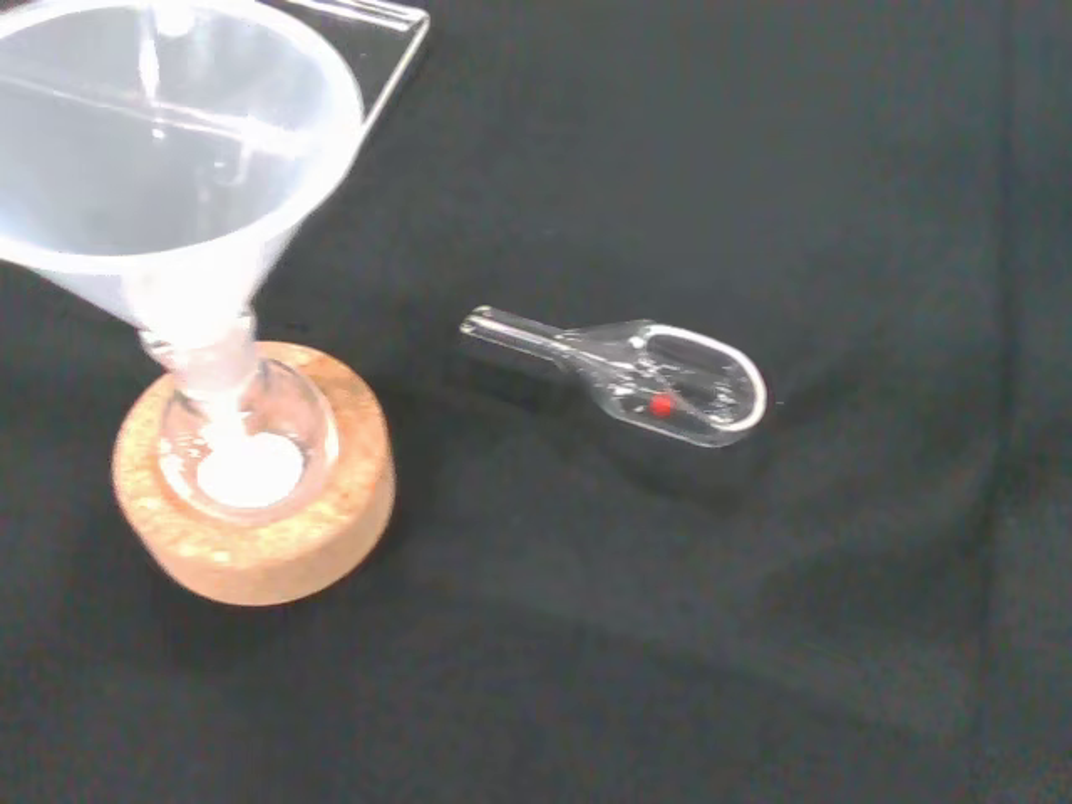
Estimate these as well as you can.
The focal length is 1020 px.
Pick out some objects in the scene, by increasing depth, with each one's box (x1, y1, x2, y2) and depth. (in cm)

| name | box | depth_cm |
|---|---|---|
| clear plastic funnel | [0, 0, 363, 345] | 24.6 |
| cork ring stand | [112, 343, 395, 606] | 29.3 |
| clear glass scoop | [461, 307, 767, 447] | 34.9 |

